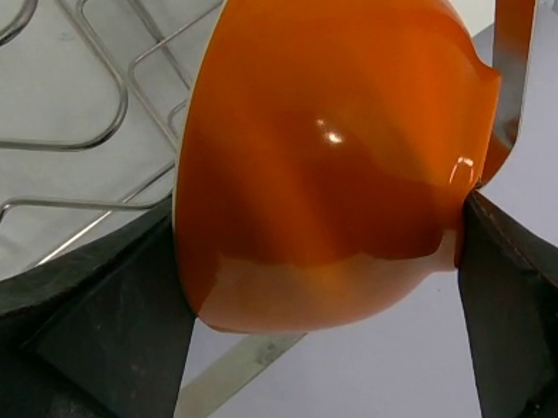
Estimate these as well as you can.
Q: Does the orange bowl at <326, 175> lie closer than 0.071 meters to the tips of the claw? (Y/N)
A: Y
